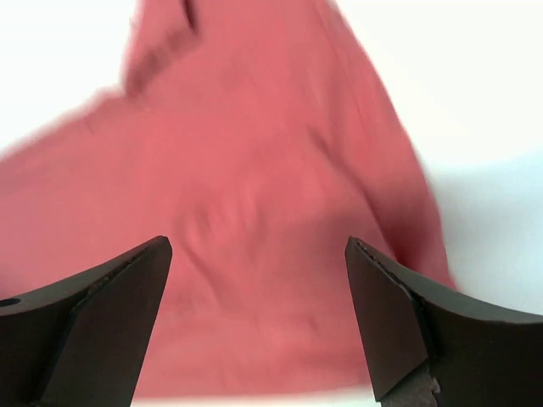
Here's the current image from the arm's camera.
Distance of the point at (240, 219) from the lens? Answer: ~31.2 centimeters
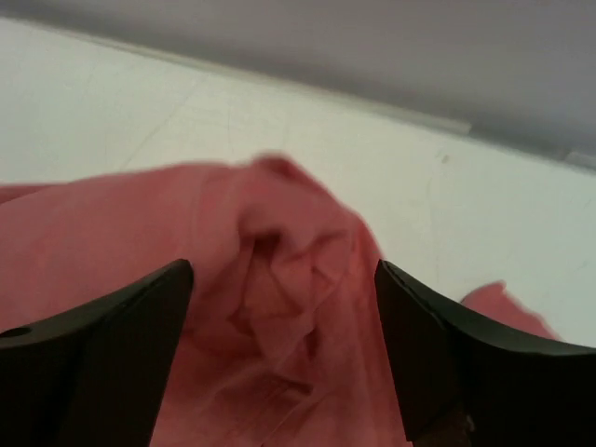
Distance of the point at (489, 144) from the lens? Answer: ~30.2 centimeters
